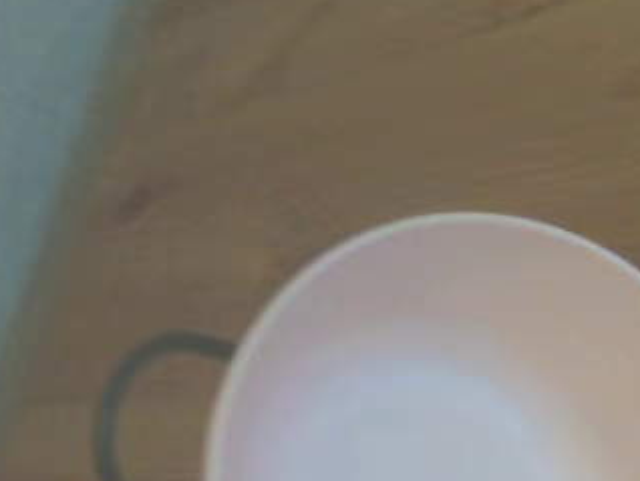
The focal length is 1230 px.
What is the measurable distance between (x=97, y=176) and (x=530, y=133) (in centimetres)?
34.7

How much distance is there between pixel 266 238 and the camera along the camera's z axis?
1.623 ft

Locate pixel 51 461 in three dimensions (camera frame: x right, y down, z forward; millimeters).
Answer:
(-118, 98, 537)

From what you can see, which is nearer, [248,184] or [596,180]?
[596,180]

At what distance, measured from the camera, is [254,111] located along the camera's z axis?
54.5 centimetres

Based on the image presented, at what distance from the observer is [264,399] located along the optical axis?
0.286m

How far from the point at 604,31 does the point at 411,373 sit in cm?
15.5

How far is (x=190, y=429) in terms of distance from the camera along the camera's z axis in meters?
0.474

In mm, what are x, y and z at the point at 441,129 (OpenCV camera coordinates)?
(43, -39, 447)

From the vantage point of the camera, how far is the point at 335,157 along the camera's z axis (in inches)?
19.16

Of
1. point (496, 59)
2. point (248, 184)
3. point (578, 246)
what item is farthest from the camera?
point (248, 184)

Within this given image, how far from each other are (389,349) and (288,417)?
32mm

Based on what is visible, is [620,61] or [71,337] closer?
[620,61]

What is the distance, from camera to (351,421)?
30.8 centimetres

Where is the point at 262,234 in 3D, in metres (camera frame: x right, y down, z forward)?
(-0.023, -0.002, 0.498)

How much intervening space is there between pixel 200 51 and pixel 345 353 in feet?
1.095

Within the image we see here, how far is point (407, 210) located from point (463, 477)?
0.470ft

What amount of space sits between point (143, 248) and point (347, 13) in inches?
5.50

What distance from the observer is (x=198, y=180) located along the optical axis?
0.553 metres

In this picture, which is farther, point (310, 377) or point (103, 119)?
point (103, 119)

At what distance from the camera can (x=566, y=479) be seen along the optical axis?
32.0 cm

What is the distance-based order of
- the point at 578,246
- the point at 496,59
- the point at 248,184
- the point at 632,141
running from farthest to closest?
the point at 248,184 → the point at 496,59 → the point at 632,141 → the point at 578,246

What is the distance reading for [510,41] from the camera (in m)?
0.443
